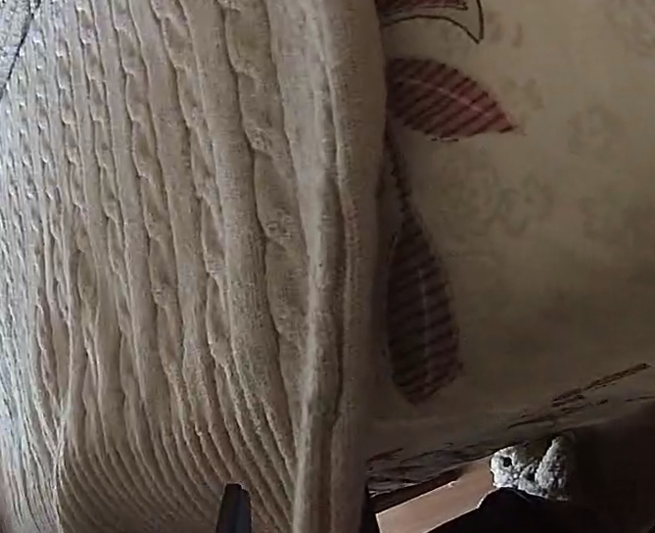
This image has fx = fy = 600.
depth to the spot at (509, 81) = 8.3 cm
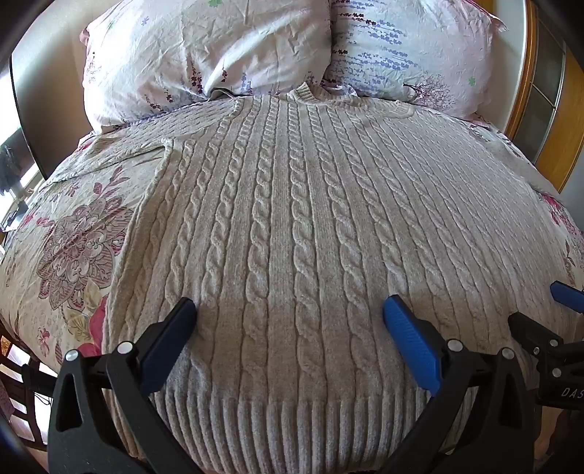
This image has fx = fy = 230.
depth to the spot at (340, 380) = 8.6 cm
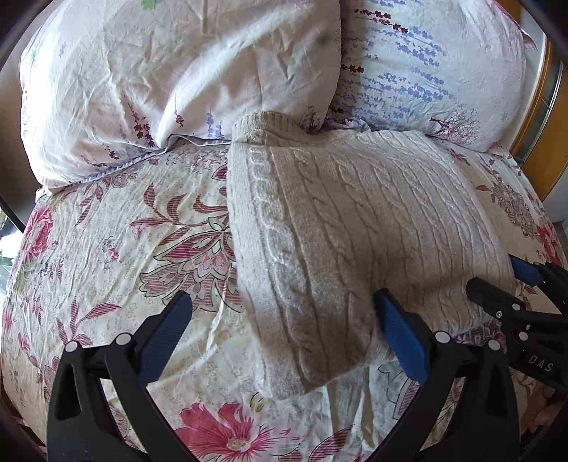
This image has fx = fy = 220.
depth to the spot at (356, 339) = 8.8 cm
